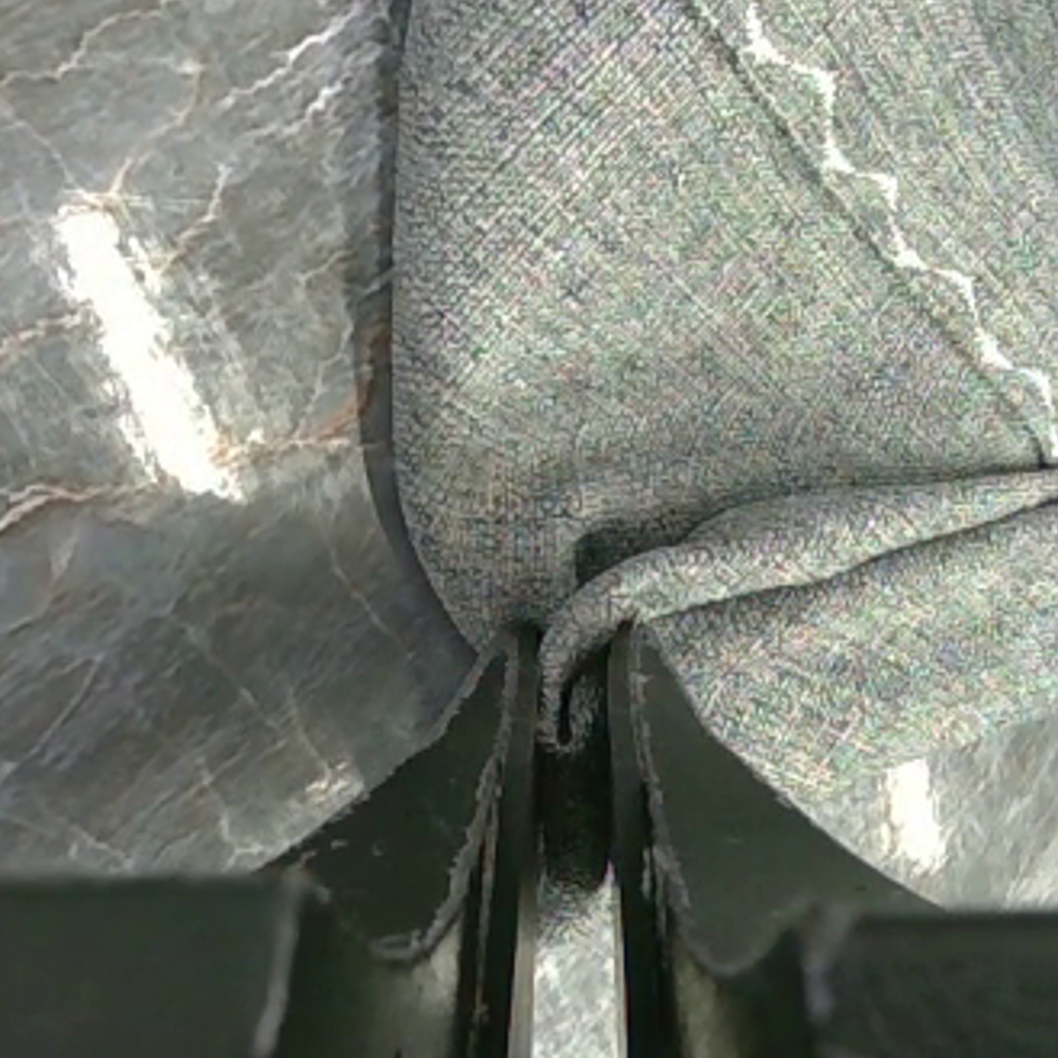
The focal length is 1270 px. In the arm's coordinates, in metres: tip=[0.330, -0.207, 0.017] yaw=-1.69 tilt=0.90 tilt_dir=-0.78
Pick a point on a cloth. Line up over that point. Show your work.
Cloth: pixel (934, 123)
Where the gripper would land: (576, 658)
Offset right in the image ≈ 0.059 m
Offset up in the image ≈ 0.063 m
Image right, in the arm's axes = (cos(yaw), sin(yaw)) = (cos(-1.69), sin(-1.69)) = (-0.119, -0.993)
Image up, in the arm's axes = (-sin(yaw), cos(yaw)) = (0.993, -0.119)
Move = offset right · image right + offset up · image up = 0.059 · (-0.119, -0.993) + 0.063 · (0.993, -0.119) = (0.056, -0.066) m
New position = tip + move = (0.330, -0.207) + (0.056, -0.066) = (0.386, -0.273) m
Length of the move = √(0.056² + (-0.066)²) = 0.087 m
Already lined up (within 0.02 m)? 0.087 ≥ 0.02, so no
